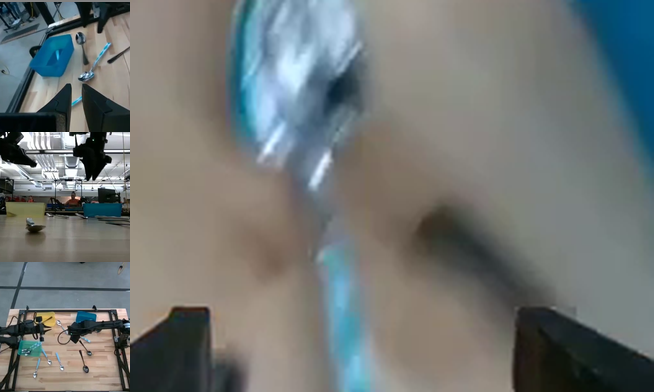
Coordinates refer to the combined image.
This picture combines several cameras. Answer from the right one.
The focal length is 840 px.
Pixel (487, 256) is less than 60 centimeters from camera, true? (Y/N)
Y.
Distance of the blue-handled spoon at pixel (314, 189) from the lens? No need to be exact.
The depth is 26 centimeters.
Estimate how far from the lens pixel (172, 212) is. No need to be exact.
I'd estimate 25 centimeters.
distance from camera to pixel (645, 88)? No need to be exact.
27 centimeters.
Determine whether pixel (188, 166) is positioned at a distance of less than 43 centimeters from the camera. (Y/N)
Y.
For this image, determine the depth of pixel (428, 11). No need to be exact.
I'd say 27 centimeters.
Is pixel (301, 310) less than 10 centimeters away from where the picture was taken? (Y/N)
N.
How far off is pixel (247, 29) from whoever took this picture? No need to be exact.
About 24 centimeters.
